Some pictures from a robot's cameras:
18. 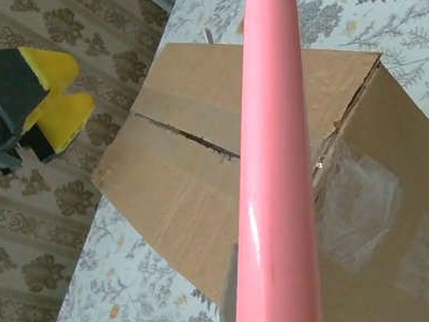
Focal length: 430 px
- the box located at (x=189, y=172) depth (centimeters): 26.1
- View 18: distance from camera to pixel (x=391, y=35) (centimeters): 40.6
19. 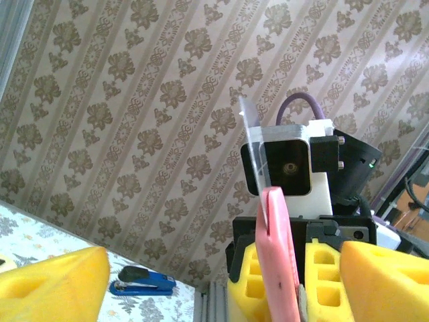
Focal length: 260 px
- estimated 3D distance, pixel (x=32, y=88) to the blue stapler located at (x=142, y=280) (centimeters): 54.0
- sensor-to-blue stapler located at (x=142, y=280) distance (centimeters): 57.9
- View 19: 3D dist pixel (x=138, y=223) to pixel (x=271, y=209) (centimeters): 69.5
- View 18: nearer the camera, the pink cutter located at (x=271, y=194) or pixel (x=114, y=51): pink cutter located at (x=271, y=194)
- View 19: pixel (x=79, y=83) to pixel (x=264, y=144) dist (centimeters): 63.6
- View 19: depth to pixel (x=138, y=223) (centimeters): 72.1
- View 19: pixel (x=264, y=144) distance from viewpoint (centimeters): 15.6
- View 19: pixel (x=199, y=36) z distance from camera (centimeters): 61.8
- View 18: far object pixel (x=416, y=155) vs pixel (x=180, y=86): pixel (x=180, y=86)
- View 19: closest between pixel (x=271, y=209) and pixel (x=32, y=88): pixel (x=271, y=209)
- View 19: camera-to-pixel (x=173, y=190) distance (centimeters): 70.1
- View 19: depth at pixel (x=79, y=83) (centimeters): 64.1
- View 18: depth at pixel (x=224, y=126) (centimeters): 25.4
